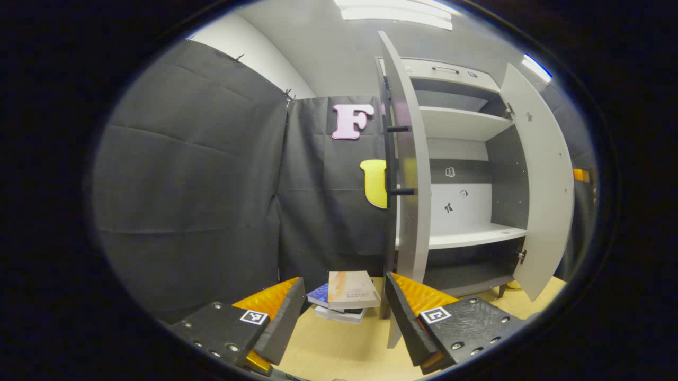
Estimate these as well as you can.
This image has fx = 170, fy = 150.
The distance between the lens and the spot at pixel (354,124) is 1094 millimeters.
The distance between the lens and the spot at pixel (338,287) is 571 millimeters.
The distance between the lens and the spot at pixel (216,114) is 601 millimeters.
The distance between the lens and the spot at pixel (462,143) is 637 millimeters.
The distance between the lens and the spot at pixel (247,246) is 744 millimeters.
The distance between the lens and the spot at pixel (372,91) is 2712 millimeters.
